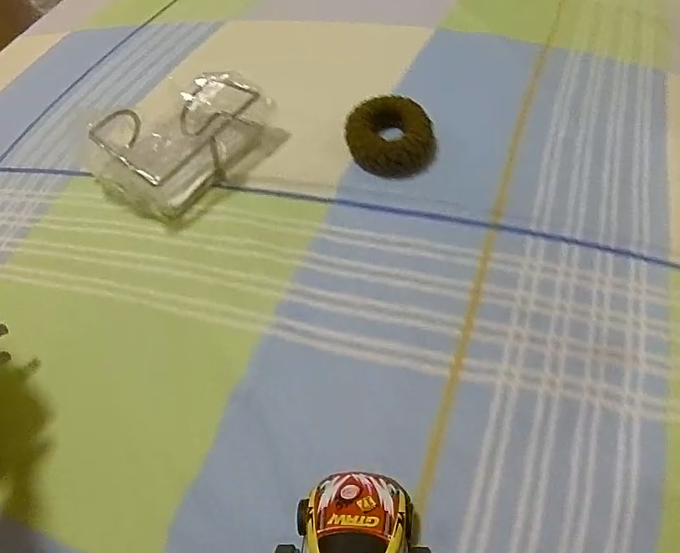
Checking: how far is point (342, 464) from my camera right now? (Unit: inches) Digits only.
7.1
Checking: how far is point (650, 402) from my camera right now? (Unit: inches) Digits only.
7.2
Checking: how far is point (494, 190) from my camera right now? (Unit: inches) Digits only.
10.0
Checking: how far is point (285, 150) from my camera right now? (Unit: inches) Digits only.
11.3
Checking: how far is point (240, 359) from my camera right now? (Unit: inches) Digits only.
8.3
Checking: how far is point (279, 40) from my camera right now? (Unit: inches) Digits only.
14.4
